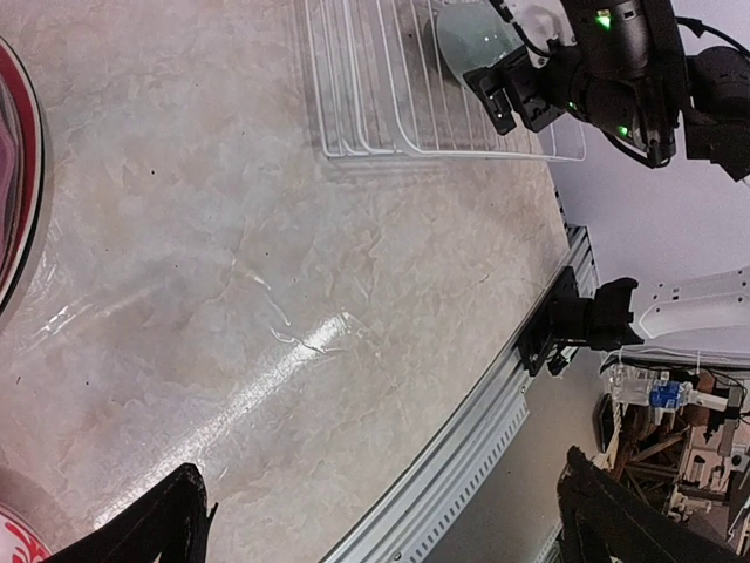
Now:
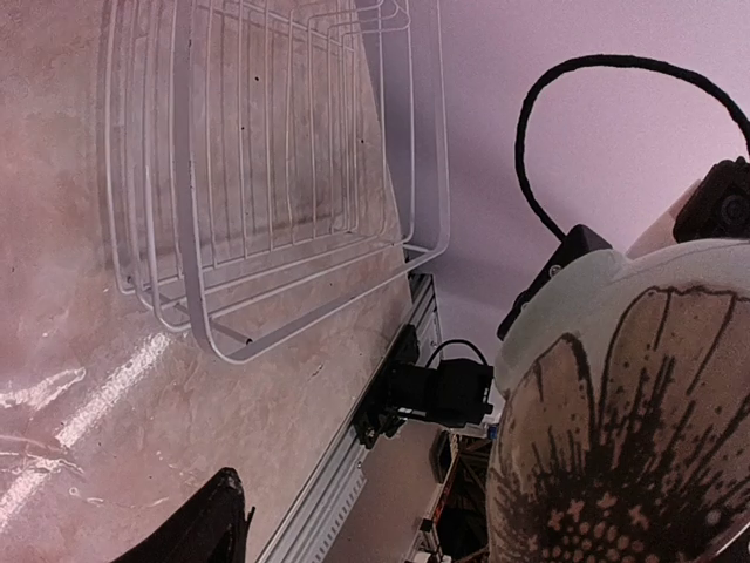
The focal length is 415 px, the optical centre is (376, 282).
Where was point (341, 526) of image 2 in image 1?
[502, 452]
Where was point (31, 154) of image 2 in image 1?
[255, 64]
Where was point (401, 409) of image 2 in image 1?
[562, 340]
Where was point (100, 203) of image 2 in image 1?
[306, 102]
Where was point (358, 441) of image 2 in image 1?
[522, 366]
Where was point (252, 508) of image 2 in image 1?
[420, 394]
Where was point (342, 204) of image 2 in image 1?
[495, 140]
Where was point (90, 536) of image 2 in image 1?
[270, 365]
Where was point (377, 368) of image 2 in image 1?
[540, 299]
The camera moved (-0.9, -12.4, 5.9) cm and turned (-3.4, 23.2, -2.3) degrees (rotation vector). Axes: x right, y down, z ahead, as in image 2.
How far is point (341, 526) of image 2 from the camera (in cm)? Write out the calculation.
In image 1: (502, 452)
Lens distortion: too large to triangulate
Estimated depth ~ 48.6 cm
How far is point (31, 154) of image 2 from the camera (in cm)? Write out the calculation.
In image 1: (255, 64)
Lens distortion: too large to triangulate
Estimated depth ~ 15.6 cm
